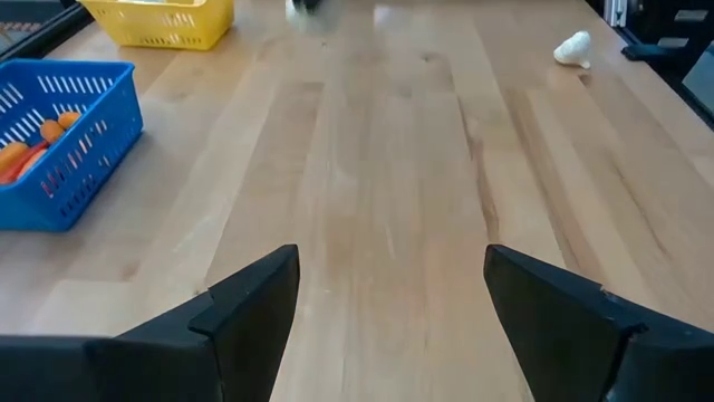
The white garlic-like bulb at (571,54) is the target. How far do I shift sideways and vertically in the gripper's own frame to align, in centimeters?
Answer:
23 centimeters to the right / 8 centimeters up.
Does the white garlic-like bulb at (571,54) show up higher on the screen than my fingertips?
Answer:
Yes.
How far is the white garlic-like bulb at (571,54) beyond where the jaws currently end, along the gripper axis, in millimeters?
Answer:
346 millimeters.
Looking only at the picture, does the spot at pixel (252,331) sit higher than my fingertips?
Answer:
No.
